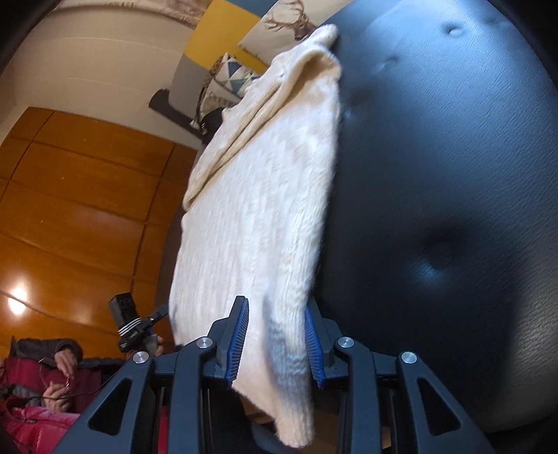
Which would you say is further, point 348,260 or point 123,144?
point 123,144

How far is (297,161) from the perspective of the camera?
15.8 centimetres

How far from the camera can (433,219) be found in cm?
7.4

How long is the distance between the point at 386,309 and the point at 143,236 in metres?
1.460

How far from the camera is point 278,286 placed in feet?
0.418

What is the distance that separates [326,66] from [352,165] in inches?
5.53

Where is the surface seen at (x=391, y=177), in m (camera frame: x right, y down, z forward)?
(0.061, -0.035, 0.097)

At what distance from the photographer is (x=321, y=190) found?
0.128m

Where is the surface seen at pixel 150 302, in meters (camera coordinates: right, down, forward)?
(-0.772, 0.364, 1.133)

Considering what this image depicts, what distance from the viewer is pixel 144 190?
1.293 meters

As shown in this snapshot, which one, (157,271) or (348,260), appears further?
(157,271)

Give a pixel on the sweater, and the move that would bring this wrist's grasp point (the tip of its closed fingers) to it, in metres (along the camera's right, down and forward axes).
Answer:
(265,210), offset (-0.009, -0.064, 0.046)

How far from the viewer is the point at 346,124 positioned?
0.133 m

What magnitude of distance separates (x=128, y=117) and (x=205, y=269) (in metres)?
1.783

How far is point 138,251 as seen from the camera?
3.857 feet

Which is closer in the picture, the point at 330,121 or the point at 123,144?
the point at 330,121

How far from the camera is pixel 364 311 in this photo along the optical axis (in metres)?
0.094

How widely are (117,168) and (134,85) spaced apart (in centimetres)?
63.0
